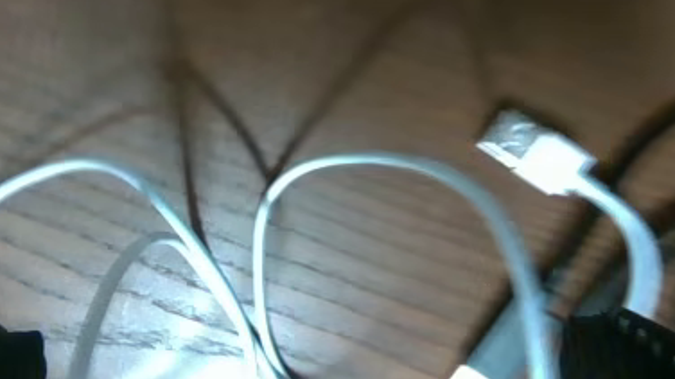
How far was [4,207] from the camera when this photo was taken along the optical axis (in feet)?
0.497

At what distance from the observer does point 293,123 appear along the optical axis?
15.4 centimetres

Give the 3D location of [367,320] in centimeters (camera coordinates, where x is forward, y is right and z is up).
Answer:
(17.3, 0.8, -3.8)

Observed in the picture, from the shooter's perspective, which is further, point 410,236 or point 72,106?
point 410,236

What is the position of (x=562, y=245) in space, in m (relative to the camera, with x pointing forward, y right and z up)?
(0.173, 0.064, -0.016)

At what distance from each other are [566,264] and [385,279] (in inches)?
2.08

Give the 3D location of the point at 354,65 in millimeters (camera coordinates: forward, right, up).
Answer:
(151, 4, 33)

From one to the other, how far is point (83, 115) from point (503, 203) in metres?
0.117

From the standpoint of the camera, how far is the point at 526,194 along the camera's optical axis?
0.549 ft

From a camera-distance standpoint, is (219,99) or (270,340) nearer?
(219,99)

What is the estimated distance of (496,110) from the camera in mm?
159

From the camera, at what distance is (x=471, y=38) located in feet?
0.502

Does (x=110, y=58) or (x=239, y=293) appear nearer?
(x=110, y=58)

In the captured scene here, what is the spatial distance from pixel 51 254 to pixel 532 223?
13.4cm

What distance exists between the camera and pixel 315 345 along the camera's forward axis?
17.4 cm

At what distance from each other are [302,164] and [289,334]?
5.1cm

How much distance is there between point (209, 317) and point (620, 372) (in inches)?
4.36

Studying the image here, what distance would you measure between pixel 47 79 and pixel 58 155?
0.066ft

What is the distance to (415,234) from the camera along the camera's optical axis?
167 millimetres

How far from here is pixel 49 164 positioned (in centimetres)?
15.0

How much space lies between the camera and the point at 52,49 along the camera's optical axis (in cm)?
14.1
